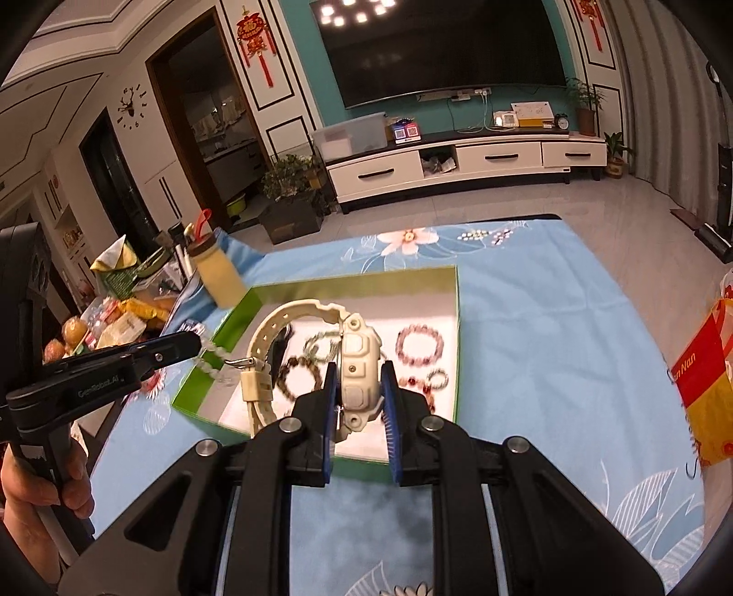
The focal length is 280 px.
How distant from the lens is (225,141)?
337.0cm

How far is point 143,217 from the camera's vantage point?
8.796ft

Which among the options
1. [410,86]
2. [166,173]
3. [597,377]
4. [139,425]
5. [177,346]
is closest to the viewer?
[177,346]

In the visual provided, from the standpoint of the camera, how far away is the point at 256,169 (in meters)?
3.425

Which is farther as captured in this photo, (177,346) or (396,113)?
(396,113)

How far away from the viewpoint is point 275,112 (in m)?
1.727

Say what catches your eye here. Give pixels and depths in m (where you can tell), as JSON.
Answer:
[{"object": "cream watch", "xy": [360, 366], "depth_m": 0.105}, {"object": "bracelet", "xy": [212, 360]}, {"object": "red bag", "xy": [706, 389]}]

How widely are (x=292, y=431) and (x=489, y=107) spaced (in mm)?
2209

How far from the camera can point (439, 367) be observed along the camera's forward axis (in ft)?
0.908

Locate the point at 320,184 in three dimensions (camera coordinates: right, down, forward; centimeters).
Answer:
(-30.4, -82.0, 190.6)

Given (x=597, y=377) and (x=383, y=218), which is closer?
(x=597, y=377)

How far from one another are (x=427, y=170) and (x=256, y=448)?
1903mm

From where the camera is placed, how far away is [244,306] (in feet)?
1.183

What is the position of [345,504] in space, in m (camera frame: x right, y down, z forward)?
(-0.014, 0.175, 0.192)

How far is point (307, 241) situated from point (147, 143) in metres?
2.154

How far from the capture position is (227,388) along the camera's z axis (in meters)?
0.315

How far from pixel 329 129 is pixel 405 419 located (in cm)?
186.5

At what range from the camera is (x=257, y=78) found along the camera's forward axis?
1534 mm
